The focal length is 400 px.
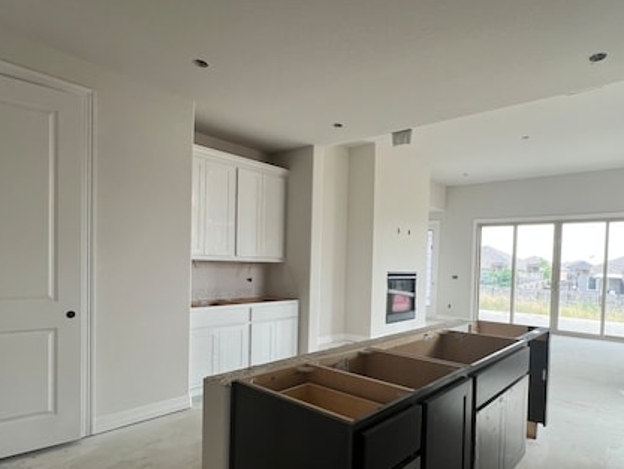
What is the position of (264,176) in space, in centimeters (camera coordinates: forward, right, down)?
(473, -49, -62)

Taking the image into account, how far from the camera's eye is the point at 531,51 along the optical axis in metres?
2.39

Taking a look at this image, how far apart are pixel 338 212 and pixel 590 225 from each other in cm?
454

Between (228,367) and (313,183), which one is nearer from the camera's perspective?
(228,367)

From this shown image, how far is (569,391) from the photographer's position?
3620mm

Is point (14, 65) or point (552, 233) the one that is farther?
point (552, 233)

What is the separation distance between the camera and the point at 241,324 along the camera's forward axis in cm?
414

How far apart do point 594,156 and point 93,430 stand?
695 cm

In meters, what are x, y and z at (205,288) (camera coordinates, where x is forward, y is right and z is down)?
(4.52, -1.11, 0.61)

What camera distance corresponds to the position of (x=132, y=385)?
3.24m

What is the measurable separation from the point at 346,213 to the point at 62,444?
4145 mm

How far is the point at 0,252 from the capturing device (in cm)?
273

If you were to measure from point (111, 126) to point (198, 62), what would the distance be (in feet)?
2.66

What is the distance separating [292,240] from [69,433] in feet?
9.05

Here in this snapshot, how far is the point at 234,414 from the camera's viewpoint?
146cm

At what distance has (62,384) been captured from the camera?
9.47ft

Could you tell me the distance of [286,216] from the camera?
16.2ft

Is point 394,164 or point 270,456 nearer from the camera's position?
point 270,456

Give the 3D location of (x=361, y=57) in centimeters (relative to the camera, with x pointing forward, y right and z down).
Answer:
(271, 35, -112)

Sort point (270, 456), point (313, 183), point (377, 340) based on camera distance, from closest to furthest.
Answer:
point (270, 456), point (377, 340), point (313, 183)

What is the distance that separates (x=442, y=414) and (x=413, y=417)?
8.5 inches

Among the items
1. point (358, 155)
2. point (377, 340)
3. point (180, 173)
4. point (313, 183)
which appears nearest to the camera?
point (377, 340)

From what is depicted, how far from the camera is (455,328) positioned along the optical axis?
269 cm
